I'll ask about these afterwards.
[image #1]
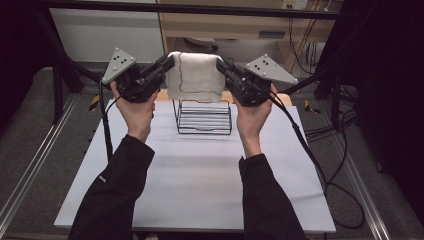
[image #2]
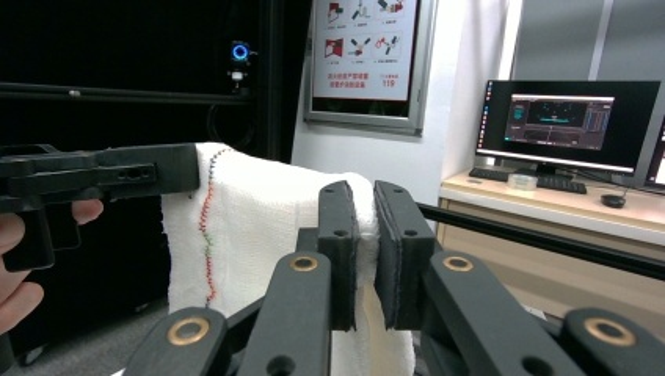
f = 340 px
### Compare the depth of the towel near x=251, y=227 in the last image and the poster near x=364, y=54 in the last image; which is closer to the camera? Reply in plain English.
Of the towel near x=251, y=227 in the last image and the poster near x=364, y=54 in the last image, the lower depth value goes to the towel.

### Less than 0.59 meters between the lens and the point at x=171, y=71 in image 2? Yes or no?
no

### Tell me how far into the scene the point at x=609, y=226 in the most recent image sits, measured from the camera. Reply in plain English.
Measured from the camera, the point at x=609, y=226 in the most recent image is 1.054 meters away.

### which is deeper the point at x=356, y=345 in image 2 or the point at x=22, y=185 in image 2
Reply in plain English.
Between the point at x=356, y=345 in image 2 and the point at x=22, y=185 in image 2, the more distant from the lens is the point at x=22, y=185 in image 2.

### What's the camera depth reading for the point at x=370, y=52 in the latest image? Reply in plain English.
The estimated depth of the point at x=370, y=52 in the latest image from the camera is 1.466 meters.

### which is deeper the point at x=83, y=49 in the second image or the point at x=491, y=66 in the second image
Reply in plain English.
Comparing the point at x=491, y=66 in the second image and the point at x=83, y=49 in the second image, the more distant object is the point at x=491, y=66 in the second image.

